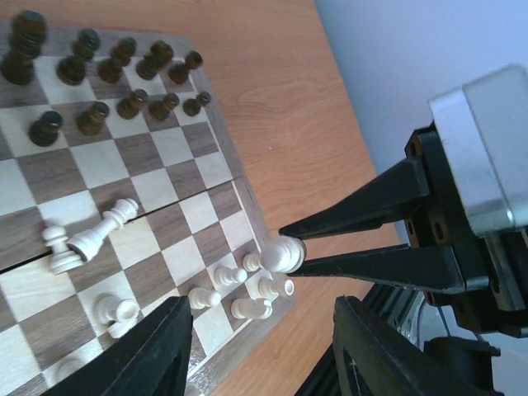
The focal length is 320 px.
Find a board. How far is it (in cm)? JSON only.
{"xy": [199, 222], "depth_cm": 26.7}
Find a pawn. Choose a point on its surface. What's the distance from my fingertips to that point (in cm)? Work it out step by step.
Where the fingertips would meet: at (263, 315), depth: about 9.5 cm
Pawn: at (44, 128), depth: about 18.2 cm
Ahead = object depth - fingertip depth = 18.2 - 9.5 = 8.7 cm
Right of the fingertips: about -12.4 cm
Down from the fingertips: about -7.5 cm
Distance = sqrt(ahead^2 + right^2 + down^2) = sqrt(8.7^2 + (-12.4)^2 + (-7.5)^2) = 16.9 cm
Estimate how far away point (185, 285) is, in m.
0.246
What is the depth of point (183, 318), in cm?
8.7
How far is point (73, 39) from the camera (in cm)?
22.7
